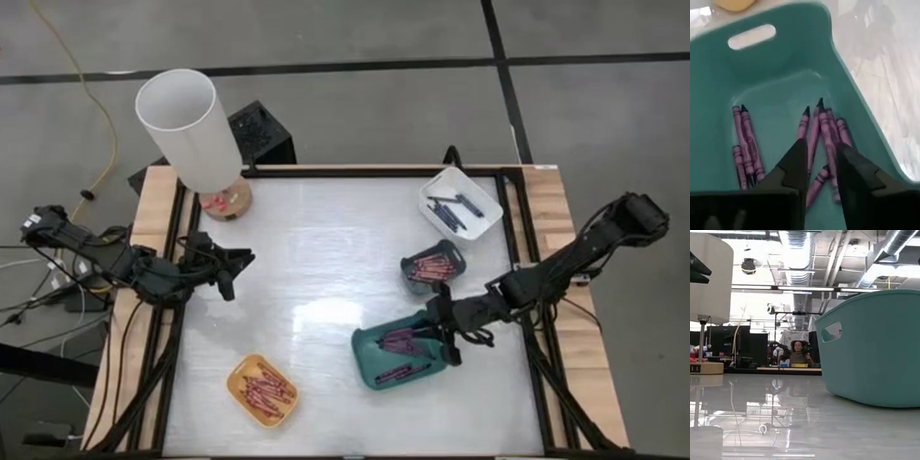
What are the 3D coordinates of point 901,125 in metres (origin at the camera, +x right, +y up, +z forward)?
(0.091, -0.010, 0.194)

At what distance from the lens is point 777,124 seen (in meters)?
0.213

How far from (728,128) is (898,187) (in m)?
0.193

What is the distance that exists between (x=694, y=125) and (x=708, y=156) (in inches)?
1.16

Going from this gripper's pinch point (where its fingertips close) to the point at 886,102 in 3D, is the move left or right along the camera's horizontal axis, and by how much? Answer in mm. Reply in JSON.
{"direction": "right", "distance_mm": 74}

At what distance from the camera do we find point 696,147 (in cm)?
16.9

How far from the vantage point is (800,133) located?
0.656ft

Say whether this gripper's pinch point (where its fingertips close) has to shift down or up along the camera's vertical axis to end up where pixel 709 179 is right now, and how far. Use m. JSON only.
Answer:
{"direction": "down", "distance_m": 0.035}

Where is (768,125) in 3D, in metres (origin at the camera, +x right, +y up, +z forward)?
(-0.038, -0.011, 0.215)

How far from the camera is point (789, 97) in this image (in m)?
0.226

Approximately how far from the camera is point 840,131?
7.64 inches

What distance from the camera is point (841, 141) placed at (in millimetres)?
192

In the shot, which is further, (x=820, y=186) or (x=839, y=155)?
(x=820, y=186)

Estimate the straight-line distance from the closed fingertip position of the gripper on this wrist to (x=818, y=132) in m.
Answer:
0.091

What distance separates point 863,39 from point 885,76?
6.3 centimetres

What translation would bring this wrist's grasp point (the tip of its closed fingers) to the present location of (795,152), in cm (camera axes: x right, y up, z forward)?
(-1.3, 0.3, -2.4)

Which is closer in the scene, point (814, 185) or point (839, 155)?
point (839, 155)

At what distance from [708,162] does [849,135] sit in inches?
5.06

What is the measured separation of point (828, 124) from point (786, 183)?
0.140 meters

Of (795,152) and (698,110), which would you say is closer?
(795,152)

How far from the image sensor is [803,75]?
0.767 feet

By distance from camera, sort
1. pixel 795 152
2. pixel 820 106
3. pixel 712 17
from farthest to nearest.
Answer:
pixel 712 17 → pixel 820 106 → pixel 795 152

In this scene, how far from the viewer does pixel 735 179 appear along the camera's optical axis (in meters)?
0.194

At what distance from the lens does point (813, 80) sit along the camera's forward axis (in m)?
0.230

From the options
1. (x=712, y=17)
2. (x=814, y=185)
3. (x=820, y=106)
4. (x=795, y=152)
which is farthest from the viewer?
(x=712, y=17)

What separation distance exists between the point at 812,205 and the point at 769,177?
123mm

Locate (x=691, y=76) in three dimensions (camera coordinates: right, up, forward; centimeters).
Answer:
(-10.5, 3.6, 18.8)
